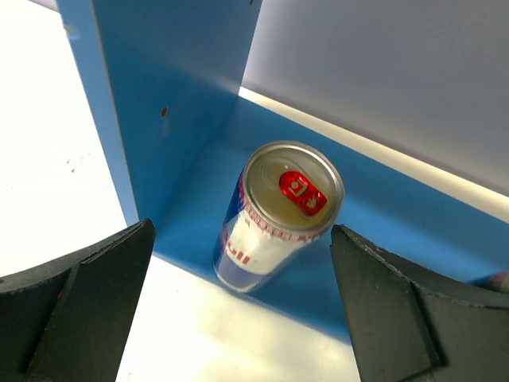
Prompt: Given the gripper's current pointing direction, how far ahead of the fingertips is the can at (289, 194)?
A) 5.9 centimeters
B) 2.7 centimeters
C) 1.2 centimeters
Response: C

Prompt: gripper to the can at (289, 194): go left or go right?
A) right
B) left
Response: A

